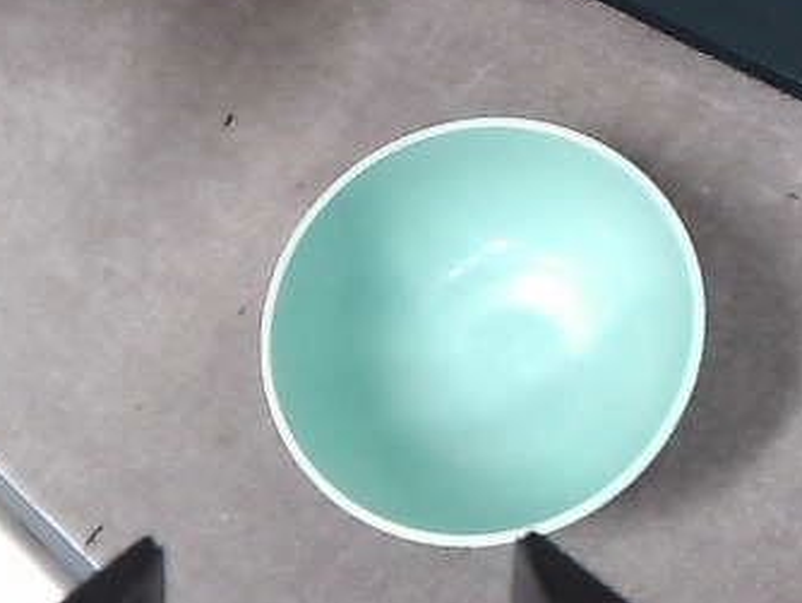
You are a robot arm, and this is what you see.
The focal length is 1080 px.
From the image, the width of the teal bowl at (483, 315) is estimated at 11.7 centimeters.
